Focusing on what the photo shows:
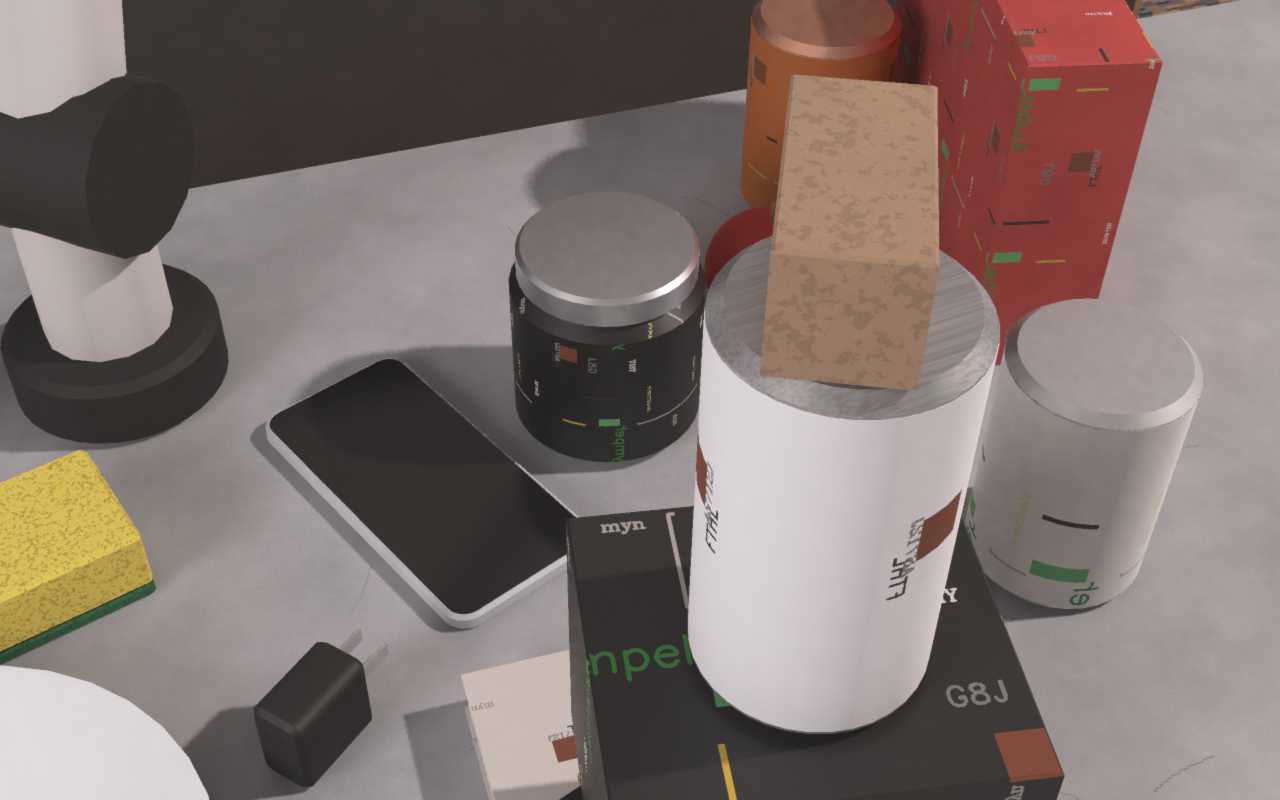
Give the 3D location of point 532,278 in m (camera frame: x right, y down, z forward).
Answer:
(-0.044, -0.050, 0.653)

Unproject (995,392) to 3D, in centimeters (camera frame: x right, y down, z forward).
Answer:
(13.9, -0.3, 62.0)

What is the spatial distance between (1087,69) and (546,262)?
0.774 feet

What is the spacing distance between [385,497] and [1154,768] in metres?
0.329

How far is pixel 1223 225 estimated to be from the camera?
84.2 cm

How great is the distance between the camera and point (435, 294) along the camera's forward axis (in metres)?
0.792

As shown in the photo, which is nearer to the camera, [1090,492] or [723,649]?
[723,649]

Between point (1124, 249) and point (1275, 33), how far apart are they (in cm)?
26.4

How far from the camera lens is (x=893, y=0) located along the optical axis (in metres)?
1.313

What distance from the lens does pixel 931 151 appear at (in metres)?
0.336

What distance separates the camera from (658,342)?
0.659 meters

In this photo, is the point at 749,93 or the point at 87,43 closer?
the point at 87,43

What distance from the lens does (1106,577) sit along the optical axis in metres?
0.634

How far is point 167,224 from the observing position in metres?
0.674

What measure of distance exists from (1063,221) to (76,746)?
461 millimetres

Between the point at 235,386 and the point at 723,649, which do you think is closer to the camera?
the point at 723,649

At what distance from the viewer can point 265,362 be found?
29.66 inches

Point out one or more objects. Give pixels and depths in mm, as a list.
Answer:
- can [828, 510]: 352 mm
